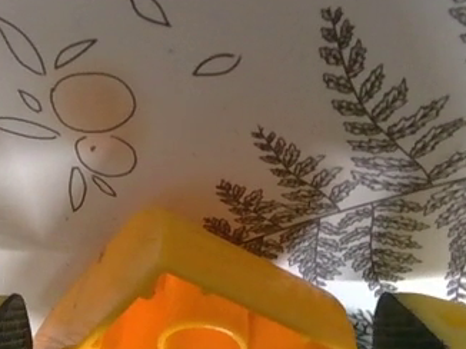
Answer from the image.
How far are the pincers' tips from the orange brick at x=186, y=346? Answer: 1.3cm.
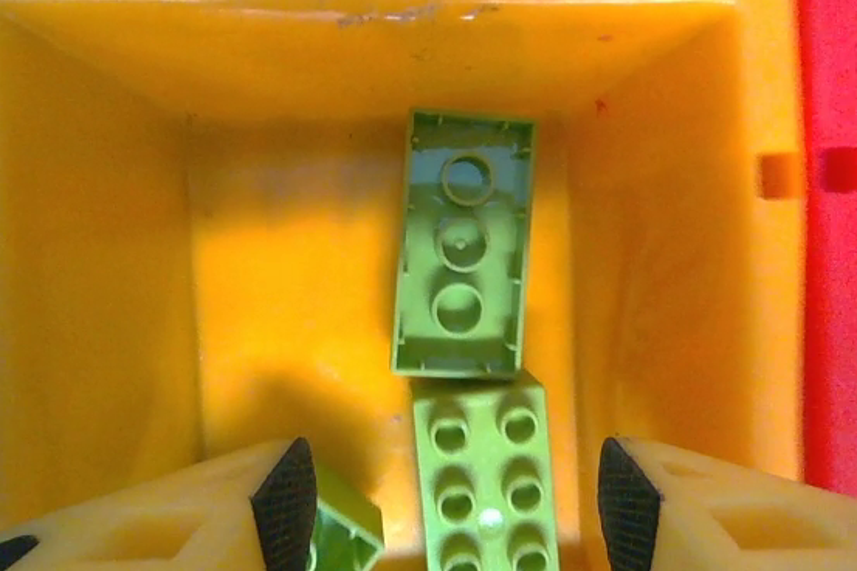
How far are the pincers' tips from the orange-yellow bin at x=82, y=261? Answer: 6.7cm.
